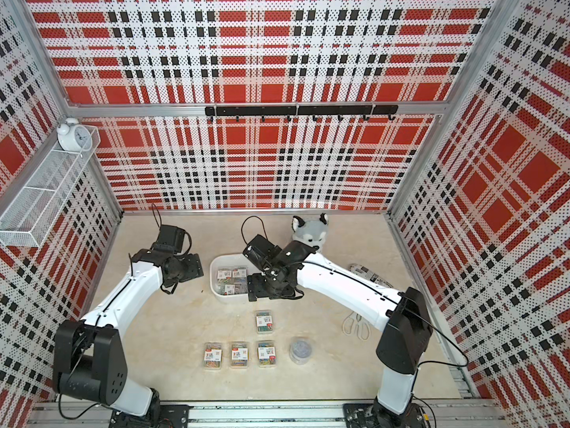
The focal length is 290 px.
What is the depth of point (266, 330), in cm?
89.3
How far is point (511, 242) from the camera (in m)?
0.727
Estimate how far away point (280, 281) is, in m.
0.605
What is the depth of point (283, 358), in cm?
85.4
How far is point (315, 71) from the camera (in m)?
0.849
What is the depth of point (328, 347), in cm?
87.9
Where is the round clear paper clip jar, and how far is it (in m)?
(300, 351), 0.842 m
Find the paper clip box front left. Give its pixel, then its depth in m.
(239, 350), 0.846 m
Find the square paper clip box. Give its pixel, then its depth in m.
(266, 351), 0.844 m
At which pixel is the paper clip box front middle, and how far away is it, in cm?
(214, 351), 84.8 cm
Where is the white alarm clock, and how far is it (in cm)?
(72, 136), 81.0 cm
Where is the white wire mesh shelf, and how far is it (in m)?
(27, 221), 0.696 m
